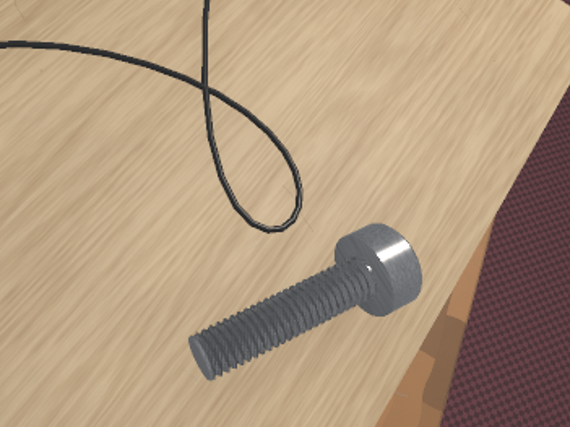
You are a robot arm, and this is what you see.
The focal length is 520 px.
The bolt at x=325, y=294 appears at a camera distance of 8.3 inches.
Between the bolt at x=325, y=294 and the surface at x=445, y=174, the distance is 4.5 inches.
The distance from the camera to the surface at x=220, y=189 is 9.8 inches.
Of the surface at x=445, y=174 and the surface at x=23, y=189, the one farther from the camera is the surface at x=445, y=174.
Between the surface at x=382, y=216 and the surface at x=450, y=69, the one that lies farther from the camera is the surface at x=450, y=69.
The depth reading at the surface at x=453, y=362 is 9.7 inches.
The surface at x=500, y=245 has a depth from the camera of 57.8 inches.
